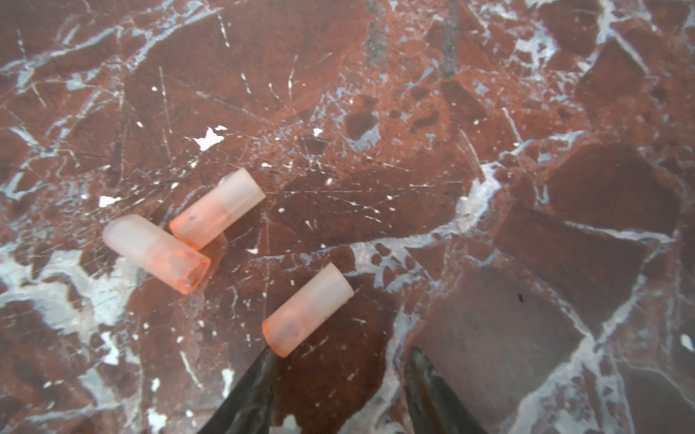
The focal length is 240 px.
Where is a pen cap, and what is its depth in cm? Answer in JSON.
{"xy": [306, 310], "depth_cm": 10.1}
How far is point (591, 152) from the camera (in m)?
0.131
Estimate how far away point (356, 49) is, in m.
0.133
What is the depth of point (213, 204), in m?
0.100
